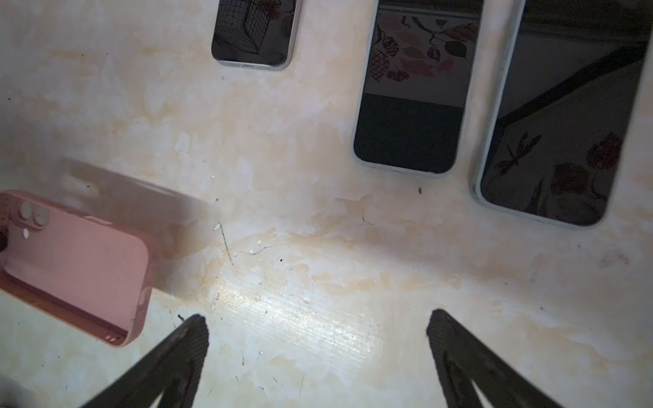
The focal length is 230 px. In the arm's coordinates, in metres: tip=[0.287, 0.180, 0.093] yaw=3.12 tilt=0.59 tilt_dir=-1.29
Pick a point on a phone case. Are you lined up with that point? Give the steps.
Phone case: pixel (78, 267)
Spot straight below the gripper: (335, 275)
Offset right in the image ≈ -0.190 m
Offset up in the image ≈ 0.007 m
Image right, in the arm's axes = (cos(yaw), sin(yaw)) = (cos(3.12), sin(3.12)) = (-1.000, 0.022)
Image up, in the arm's axes = (-sin(yaw), cos(yaw)) = (-0.022, -1.000)
Move = offset right × image right + offset up × image up = -0.190 × (-1.000, 0.022) + 0.007 × (-0.022, -1.000) = (0.190, -0.011) m
Goal = tip + move = (0.287, 0.180) + (0.190, -0.011) = (0.477, 0.169) m
Length of the move = √(0.190² + (-0.011)²) = 0.190 m
Lined up (within 0.02 m)? 0.190 ≥ 0.02, so no
